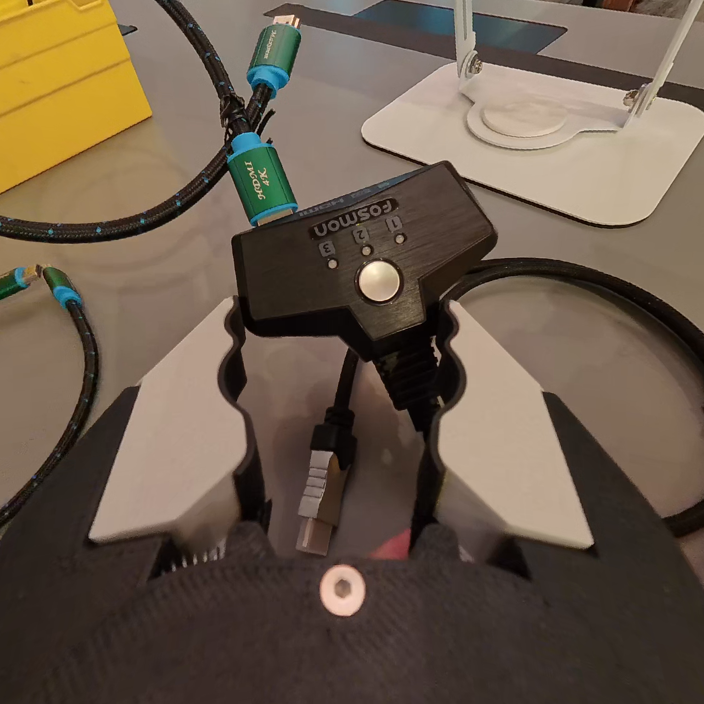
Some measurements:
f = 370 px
Prompt: Pick the farther one: the grey table at x=636, y=249 or the point at x=546, y=520.
Response: The grey table at x=636, y=249

Prompt: How far away does the point at x=272, y=463 sit from the point where this was shot?
Response: 17.4 cm

Prompt: Figure out the depth difference between the point at x=68, y=38 and the closer point at x=425, y=289
Response: 15.0 cm

Prompt: Estimate how far from the lens the point at x=169, y=78 is.
Response: 41.6 cm

Prompt: How far is it from the grey table at x=636, y=249 over to the point at x=169, y=78?
Response: 50.3 cm

Prompt: What's the 3D distance the point at x=37, y=578 to the point at x=68, y=38?
Response: 41.2 cm

Prompt: Find the depth of the point at x=37, y=578.
Response: 5.4 cm

